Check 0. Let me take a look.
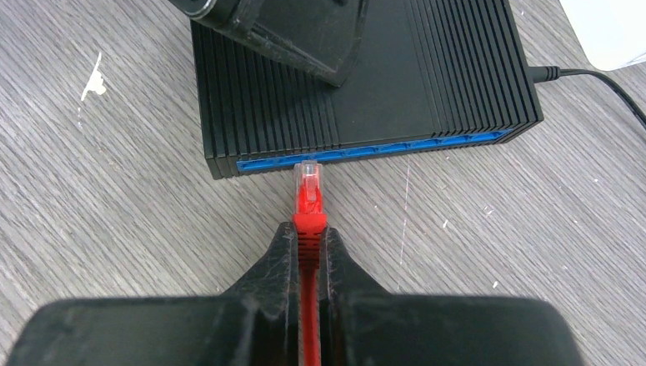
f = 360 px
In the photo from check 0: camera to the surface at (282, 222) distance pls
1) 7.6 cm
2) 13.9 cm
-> 2)
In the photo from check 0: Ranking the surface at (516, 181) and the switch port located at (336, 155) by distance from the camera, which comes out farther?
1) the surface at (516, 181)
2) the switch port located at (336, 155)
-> 1)
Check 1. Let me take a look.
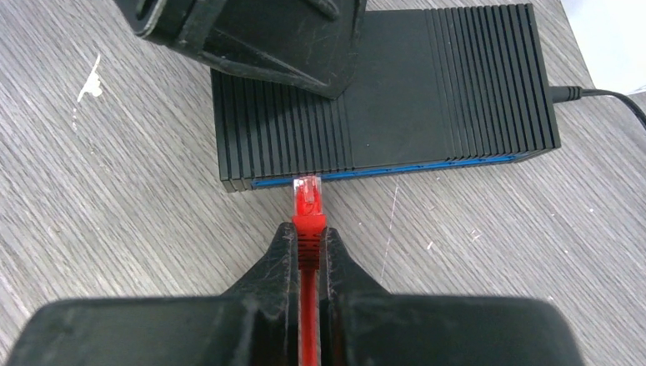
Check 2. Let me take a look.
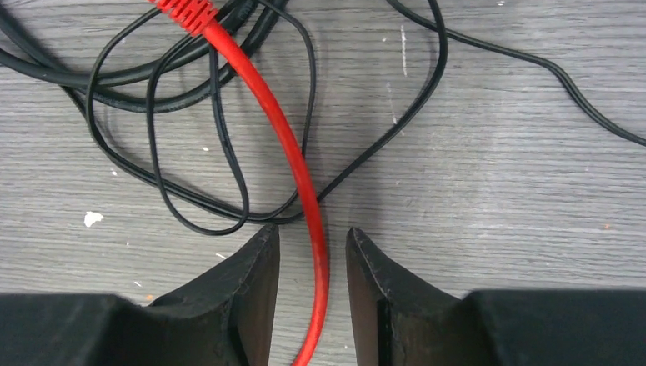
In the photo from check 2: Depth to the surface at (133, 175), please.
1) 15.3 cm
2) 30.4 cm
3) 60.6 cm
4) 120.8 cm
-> 1)
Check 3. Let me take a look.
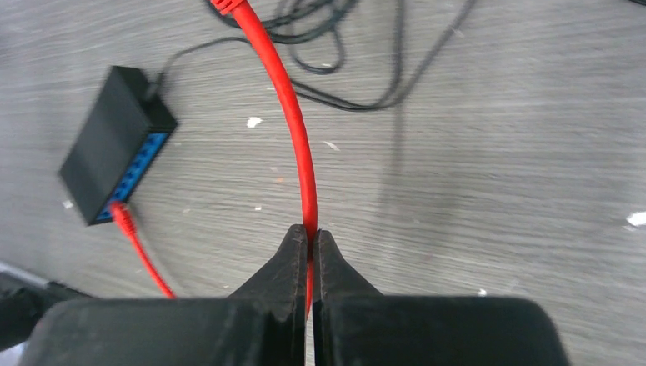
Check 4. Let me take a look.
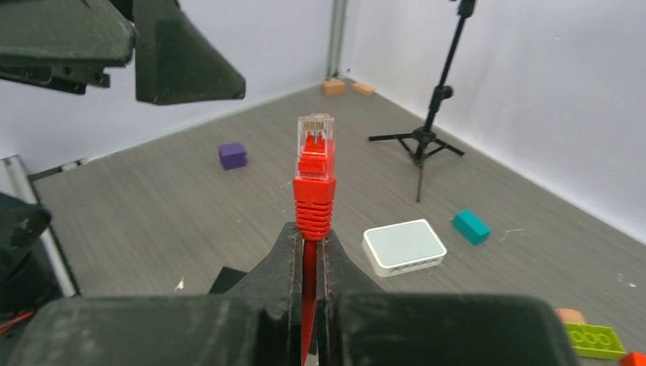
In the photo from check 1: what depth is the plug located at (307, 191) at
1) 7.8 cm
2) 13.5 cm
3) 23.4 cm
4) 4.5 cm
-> 2)
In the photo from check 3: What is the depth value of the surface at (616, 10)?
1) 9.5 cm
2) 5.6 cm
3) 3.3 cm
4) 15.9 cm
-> 4)
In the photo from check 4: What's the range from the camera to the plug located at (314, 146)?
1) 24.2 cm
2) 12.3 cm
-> 2)
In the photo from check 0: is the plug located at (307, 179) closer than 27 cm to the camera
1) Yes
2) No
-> 1)
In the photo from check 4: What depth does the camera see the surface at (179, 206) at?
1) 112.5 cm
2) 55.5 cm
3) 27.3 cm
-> 2)
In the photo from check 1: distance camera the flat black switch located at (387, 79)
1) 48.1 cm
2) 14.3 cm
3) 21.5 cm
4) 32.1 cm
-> 2)
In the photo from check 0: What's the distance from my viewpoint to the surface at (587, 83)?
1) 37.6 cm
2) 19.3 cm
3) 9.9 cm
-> 2)
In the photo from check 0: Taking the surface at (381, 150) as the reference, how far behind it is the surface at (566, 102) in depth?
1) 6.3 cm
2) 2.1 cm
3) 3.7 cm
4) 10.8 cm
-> 3)
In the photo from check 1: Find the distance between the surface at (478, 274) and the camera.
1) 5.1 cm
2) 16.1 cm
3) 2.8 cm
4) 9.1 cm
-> 2)
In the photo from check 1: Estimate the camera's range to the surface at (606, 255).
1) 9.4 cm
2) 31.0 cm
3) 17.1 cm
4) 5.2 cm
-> 3)
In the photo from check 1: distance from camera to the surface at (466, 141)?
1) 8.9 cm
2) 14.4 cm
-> 2)
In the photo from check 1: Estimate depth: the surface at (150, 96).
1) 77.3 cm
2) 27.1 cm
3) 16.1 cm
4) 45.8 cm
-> 3)
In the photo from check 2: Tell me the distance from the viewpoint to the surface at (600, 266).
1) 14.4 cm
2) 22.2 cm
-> 1)
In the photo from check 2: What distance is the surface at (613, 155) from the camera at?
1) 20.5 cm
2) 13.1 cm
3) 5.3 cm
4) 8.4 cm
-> 2)
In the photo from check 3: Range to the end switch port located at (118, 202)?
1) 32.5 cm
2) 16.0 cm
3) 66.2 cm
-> 1)
